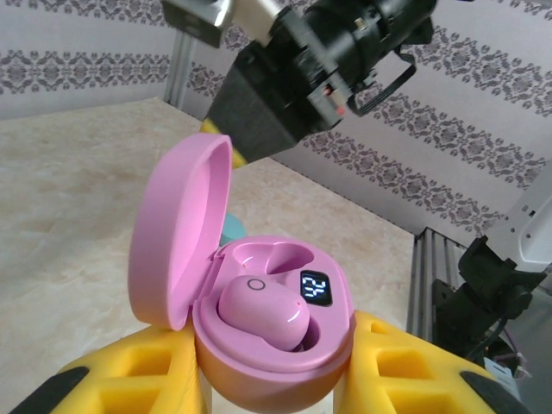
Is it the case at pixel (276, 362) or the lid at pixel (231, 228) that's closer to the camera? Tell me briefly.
Should be the case.
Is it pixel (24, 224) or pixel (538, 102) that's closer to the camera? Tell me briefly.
Should be pixel (24, 224).
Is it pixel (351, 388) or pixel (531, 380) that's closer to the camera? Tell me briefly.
Should be pixel (351, 388).
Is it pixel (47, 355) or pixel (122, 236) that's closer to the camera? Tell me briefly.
Should be pixel (47, 355).
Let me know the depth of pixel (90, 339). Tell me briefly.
31.1 centimetres, roughly.
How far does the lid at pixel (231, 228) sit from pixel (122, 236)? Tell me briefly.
Roughly 14.3 centimetres in a straight line.
